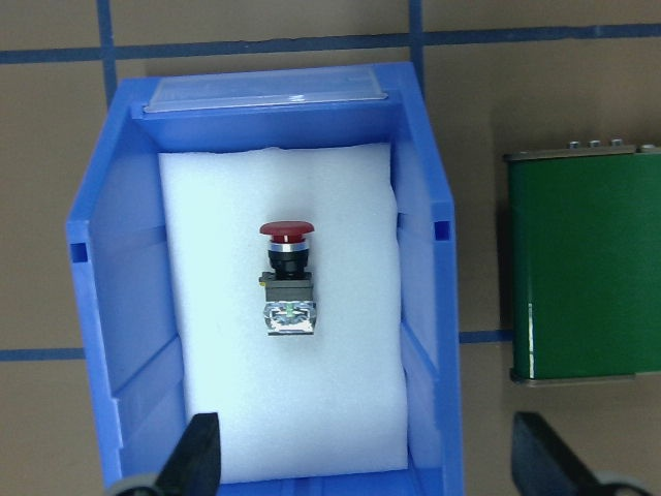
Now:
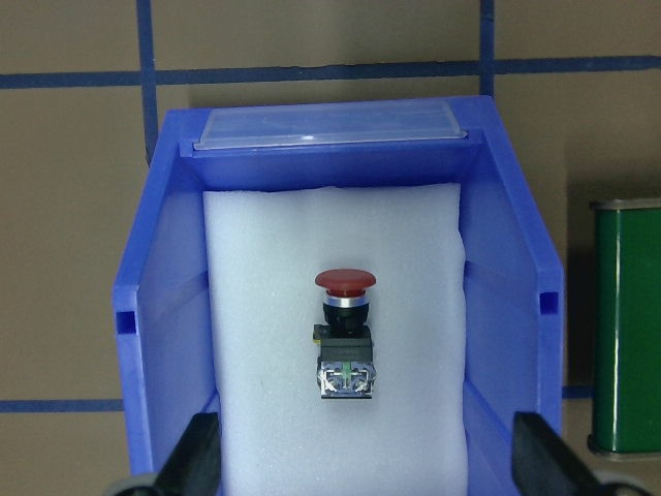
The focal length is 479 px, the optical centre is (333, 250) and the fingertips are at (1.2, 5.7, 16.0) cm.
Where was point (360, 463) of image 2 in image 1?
[310, 398]
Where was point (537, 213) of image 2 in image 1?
[438, 157]
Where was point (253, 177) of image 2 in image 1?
[201, 138]
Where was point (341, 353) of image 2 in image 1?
[284, 294]
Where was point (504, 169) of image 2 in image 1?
[414, 122]
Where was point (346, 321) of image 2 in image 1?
[287, 264]
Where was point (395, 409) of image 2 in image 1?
[338, 347]
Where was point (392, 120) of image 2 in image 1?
[323, 84]
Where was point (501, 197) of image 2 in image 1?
[413, 147]
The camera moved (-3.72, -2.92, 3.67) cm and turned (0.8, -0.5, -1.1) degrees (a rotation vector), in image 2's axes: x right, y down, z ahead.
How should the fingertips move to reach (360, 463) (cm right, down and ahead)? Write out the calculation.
Match in image 1: (310, 398)
Lens distortion: small
With the camera's turn undone = (310, 398) rotated by (-0.8, 0.5, 1.1) degrees = (311, 405)
Disparity in y = 405 − 463 = -58 px
Pixels from centre = 405 − 250 = 155 px
Depth = (focal length × move down − pixels from centre × move ahead) ÷ disparity = (479 × (-2.92) − 155 × 3.67) ÷ (-58) = (-1398.68 − 568.85) ÷ (-58) = -1967.53 ÷ (-58) = 33.9 cm
Right of the camera = (x − centre x) × depth ÷ focal length = (360 − 333) × 33.9 ÷ 479 = 1.9 cm
Down from the camera = (y − centre y) × depth ÷ focal length = (463 − 250) × 33.9 ÷ 479 = 15.1 cm
Offset = (right, down, depth) − fingertips = (1.9, 15.1, 33.9) − (1.2, 5.7, 16.0) = (0.7, 9.4, 17.9) cm
Between the fingers? no
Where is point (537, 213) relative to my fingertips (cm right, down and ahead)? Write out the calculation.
Match in image 1: (438, 157)
Lens distortion: small
With the camera's turn undone = (438, 157) rotated by (-0.8, 0.5, 1.1) degrees = (444, 166)
Disparity in x = 444 − 537 = -93 px
Pixels from centre = 444 − 333 = 111 px
Depth = (focal length × move right − pixels from centre × move ahead) ÷ disparity = (479 × (-3.72) − 111 × 3.67) ÷ (-93) = (-1781.88 − 407.37) ÷ (-93) = -2189.25 ÷ (-93) = 23.5 cm
Right of the camera = (x − centre x) × depth ÷ focal length = (537 − 333) × 23.5 ÷ 479 = 10.0 cm
Down from the camera = (y − centre y) × depth ÷ focal length = (213 − 250) × 23.5 ÷ 479 = -1.8 cm
Offset = (right, down, depth) − fingertips = (10.0, -1.8, 23.5) − (1.2, 5.7, 16.0) = (8.8, -7.5, 7.5) cm
Between the fingers? no
